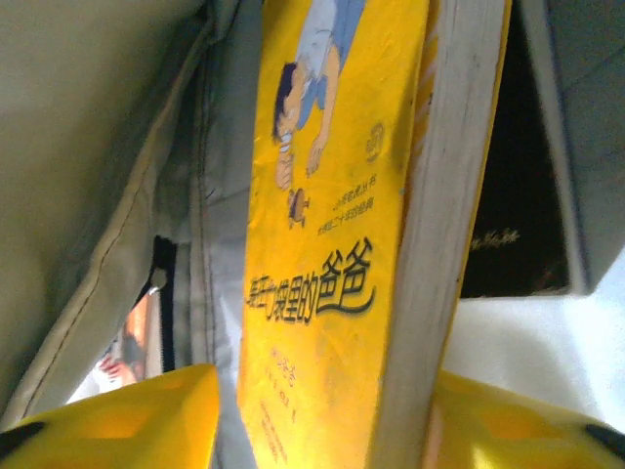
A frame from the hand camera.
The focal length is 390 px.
The depth of point (119, 227) is 18.9 cm.
The distance separating point (213, 391) and point (172, 195) is roughly 20.6 cm.
Point (416, 452) sits 7.7 cm from the camera.
Point (387, 177) lies at roughly 7.8 cm from the camera.
Between point (328, 362) and point (473, 414), the object deeper in the scene is point (328, 362).
Measured from the camera, point (172, 195) is 27.0 cm away.
Point (213, 391) lies at roughly 8.9 cm from the camera.
